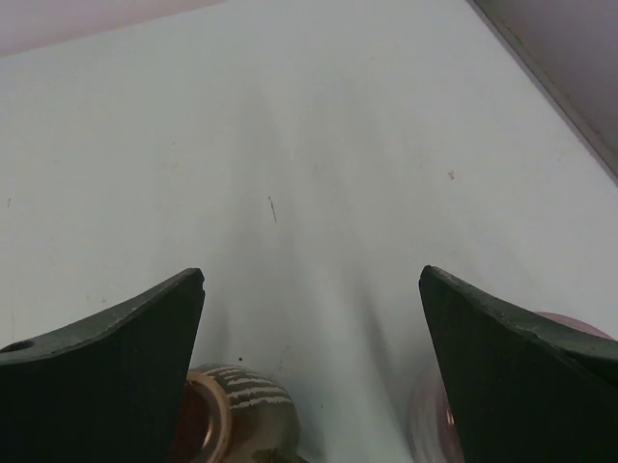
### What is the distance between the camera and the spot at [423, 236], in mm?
about 257 millimetres

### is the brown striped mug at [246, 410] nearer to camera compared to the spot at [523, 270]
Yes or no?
yes

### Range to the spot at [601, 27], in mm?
about 291 millimetres

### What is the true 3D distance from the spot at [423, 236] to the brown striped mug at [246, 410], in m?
about 0.162 metres

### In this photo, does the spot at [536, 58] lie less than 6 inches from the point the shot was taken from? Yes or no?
no

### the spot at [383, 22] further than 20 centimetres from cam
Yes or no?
yes

